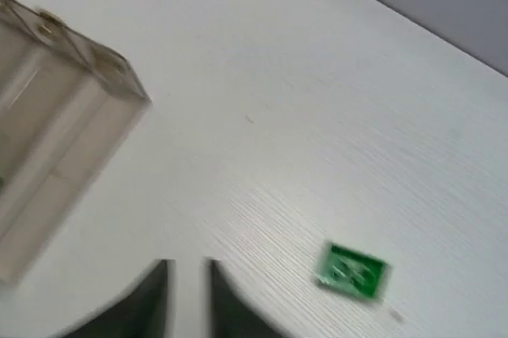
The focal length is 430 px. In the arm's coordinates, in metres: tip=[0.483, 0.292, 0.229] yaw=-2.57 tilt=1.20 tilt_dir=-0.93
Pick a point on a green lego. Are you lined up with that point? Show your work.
Green lego: at (350, 269)
Where the gripper would land, going straight down: (246, 320)
Offset right in the picture ≈ 0.083 m
Offset up in the picture ≈ 0.036 m
Picture right, in the arm's axes = (cos(yaw), sin(yaw)) = (cos(-2.57), sin(-2.57)) = (-0.841, -0.541)
Picture up, in the arm's axes = (-sin(yaw), cos(yaw)) = (0.541, -0.841)
Move = offset right * picture right + offset up * picture up = 0.083 * (-0.841, -0.541) + 0.036 * (0.541, -0.841) = (-0.050, -0.075) m
New position = tip + move = (0.483, 0.292) + (-0.050, -0.075) = (0.433, 0.217) m
Length of the move = sqrt((-0.050)^2 + (-0.075)^2) = 0.090 m
Lined up (within 0.02 m)? 0.090 >= 0.02, so no
